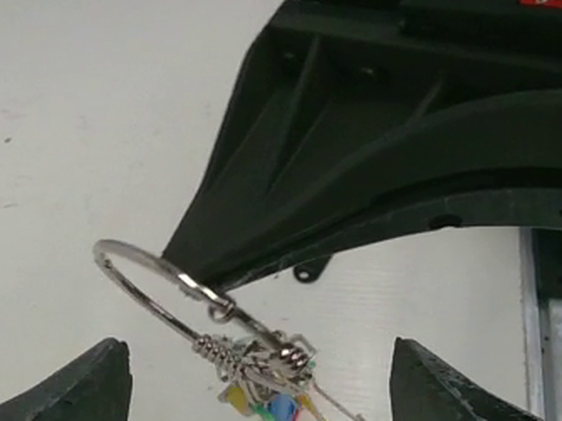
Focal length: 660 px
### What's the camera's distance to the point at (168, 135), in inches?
22.9 inches

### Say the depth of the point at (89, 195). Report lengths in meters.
0.553 meters

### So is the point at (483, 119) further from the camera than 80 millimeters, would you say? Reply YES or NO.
YES

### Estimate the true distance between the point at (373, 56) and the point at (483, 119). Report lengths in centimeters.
3.9 centimeters

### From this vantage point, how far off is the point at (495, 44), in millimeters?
147 millimeters

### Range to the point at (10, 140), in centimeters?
59.6 centimeters

